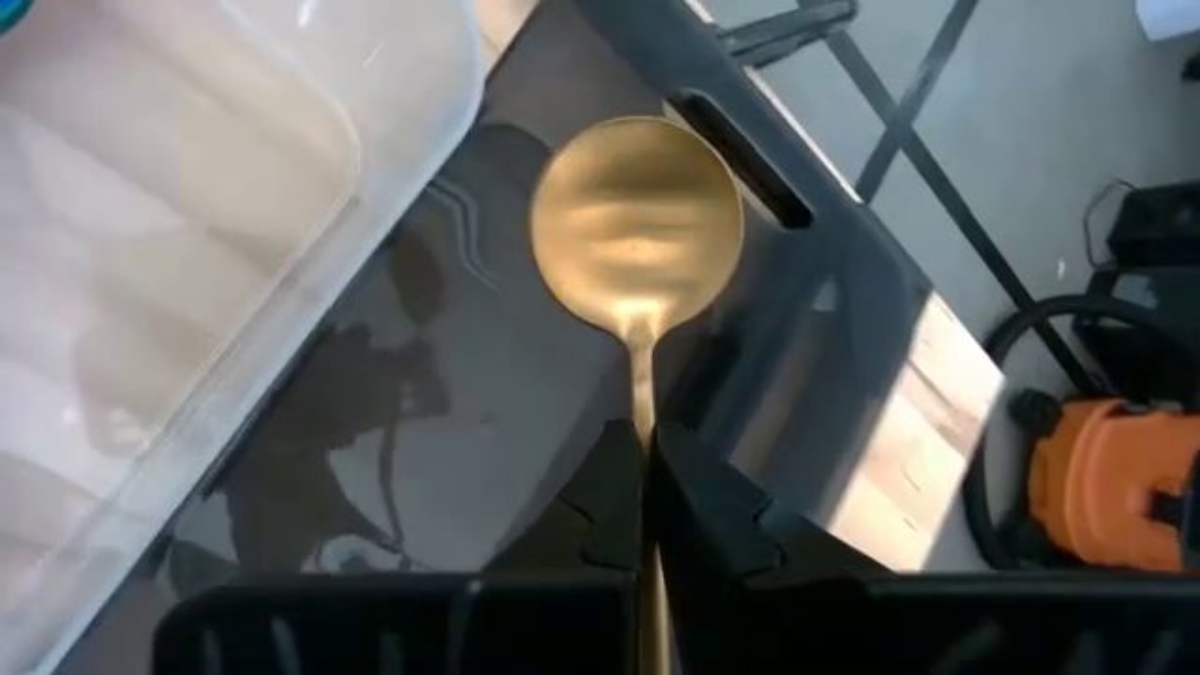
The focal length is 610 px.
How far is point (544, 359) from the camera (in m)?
0.207
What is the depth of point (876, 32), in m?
1.444
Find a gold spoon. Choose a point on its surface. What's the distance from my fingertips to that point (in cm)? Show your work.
Where the fingertips would meet: pixel (655, 444), depth: about 10.9 cm
Gold spoon: pixel (634, 225), depth: about 11.2 cm
Ahead = object depth - fingertip depth = 11.2 - 10.9 = 0.3 cm
Right of the fingertips: about -0.4 cm
Down from the fingertips: about -4.0 cm
Distance = sqrt(ahead^2 + right^2 + down^2) = sqrt(0.3^2 + (-0.4)^2 + (-4.0)^2) = 4.0 cm
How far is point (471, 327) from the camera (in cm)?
19.5
